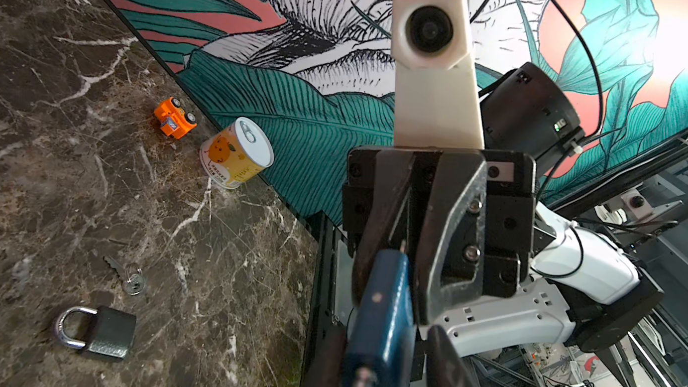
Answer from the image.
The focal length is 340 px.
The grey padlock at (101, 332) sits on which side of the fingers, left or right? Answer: It's left for the grey padlock at (101, 332).
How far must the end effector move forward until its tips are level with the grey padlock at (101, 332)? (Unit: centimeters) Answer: Something like 10.5 cm.
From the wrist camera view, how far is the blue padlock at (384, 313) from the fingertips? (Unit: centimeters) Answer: About 1.3 cm from the blue padlock at (384, 313).
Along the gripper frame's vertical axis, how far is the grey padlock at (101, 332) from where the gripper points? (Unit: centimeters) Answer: You'd move 13.3 cm down.
